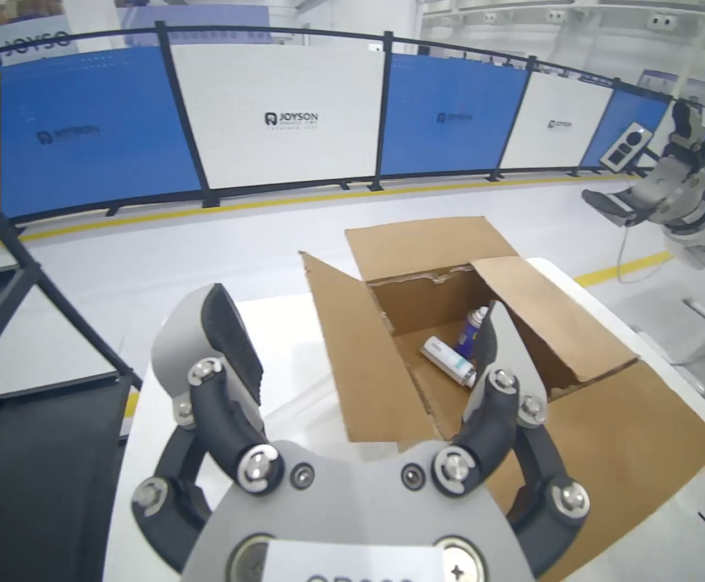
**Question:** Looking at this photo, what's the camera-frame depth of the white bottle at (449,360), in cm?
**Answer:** 44.9 centimeters

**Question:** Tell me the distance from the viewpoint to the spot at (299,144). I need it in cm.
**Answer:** 212.4 centimeters

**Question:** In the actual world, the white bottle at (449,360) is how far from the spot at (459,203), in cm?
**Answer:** 239.4 centimeters

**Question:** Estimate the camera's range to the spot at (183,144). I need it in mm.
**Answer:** 1852 millimeters

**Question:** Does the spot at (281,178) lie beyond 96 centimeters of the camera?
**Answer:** yes

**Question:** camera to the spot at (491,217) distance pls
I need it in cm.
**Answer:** 233.7 centimeters

